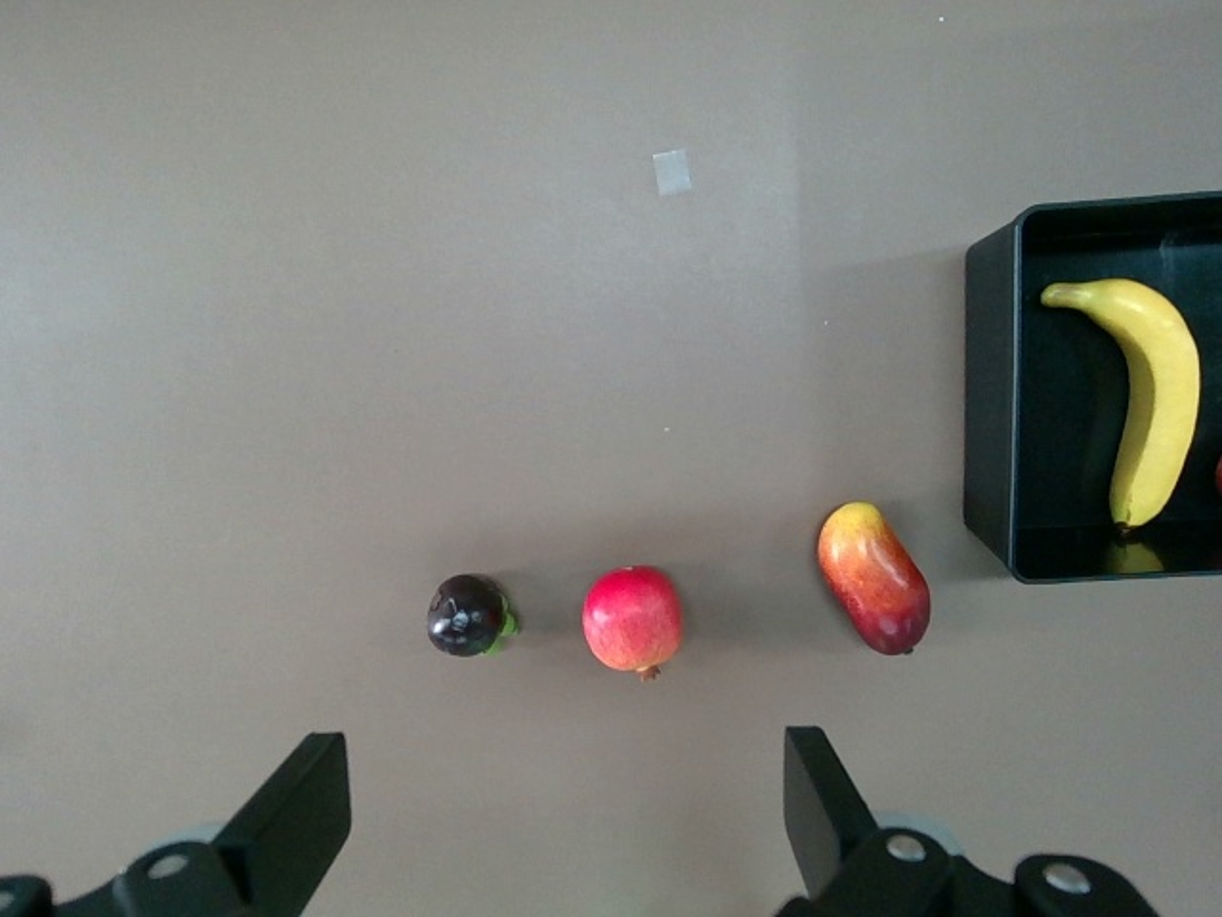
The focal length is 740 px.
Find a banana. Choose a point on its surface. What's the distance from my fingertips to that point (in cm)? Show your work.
Where the fingertips would meet: pixel (570, 746), depth ≈ 16.4 cm
Banana: pixel (1148, 390), depth ≈ 53.1 cm
Forward = object depth - fingertip depth = 53.1 - 16.4 = 36.7 cm
Right of the fingertips ≈ 39.5 cm
Down from the fingertips ≈ -11.7 cm
Straight-line distance = √(forward² + right² + down²) = √(36.7² + 39.5² + (-11.7)²) = 55.2 cm
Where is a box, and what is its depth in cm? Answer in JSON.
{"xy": [990, 383], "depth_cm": 51.1}
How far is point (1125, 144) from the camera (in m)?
0.530
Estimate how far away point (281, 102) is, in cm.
55.3
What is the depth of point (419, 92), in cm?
54.8
